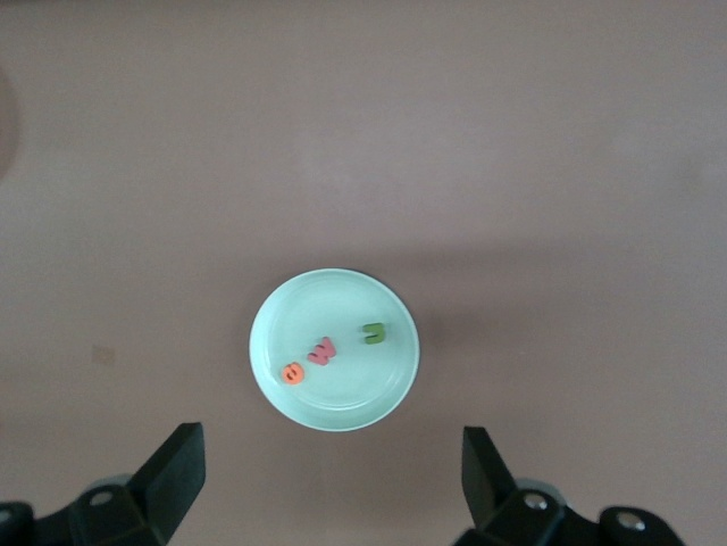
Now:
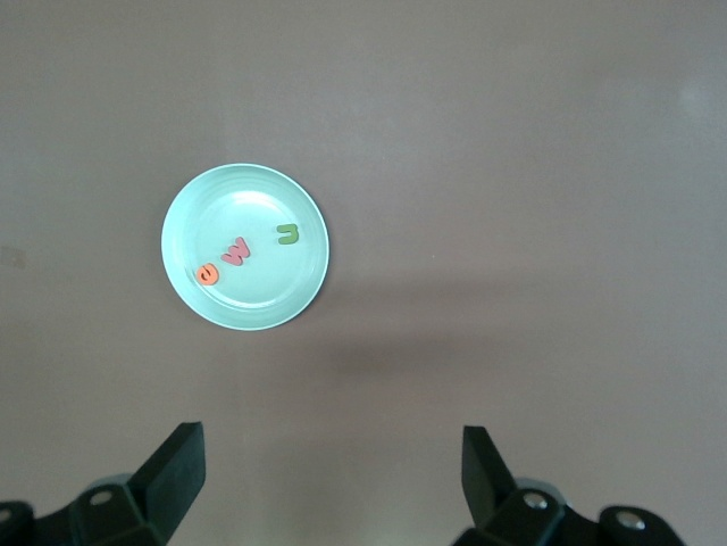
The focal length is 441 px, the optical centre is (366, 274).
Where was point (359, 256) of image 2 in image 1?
[447, 354]
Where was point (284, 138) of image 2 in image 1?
[370, 238]
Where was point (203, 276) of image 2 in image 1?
[289, 376]
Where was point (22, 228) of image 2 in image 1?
[112, 328]
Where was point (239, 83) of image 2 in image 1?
[324, 185]
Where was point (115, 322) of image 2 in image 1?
[200, 418]
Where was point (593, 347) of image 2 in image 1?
[697, 446]
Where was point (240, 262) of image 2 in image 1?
[325, 361]
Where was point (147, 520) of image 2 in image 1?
on the gripper
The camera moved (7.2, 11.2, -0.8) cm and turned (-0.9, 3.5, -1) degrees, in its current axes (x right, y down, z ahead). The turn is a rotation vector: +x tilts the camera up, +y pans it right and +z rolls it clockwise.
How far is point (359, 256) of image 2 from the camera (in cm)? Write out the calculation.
Match in image 1: (447, 354)
Lens distortion: small
Without the rotation = (447, 354) rotated by (0.9, -3.5, 1) degrees = (418, 347)
Shift in y = 347 - 256 = 91 px
Pixels from centre = 347 - 274 = 73 px
Depth = (focal length · move down - pixels from centre · move ahead) / shift = (441 · 11.2 - 73 · (-0.8)) / 91 = (4939.2 - (-58.4)) / 91 = 4997.6 / 91 = 54.9 cm
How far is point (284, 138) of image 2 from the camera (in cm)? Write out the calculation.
Match in image 1: (370, 238)
Lens distortion: small
Without the rotation = (370, 238) rotated by (0.9, -3.5, 1) degrees = (344, 231)
Shift in y = 231 - 138 = 93 px
Pixels from centre = 231 - 274 = -43 px
Depth = (focal length · move down - pixels from centre · move ahead) / shift = (441 · 11.2 - (-43) · (-0.8)) / 93 = (4939.2 - 34.4) / 93 = 4904.8 / 93 = 52.7 cm
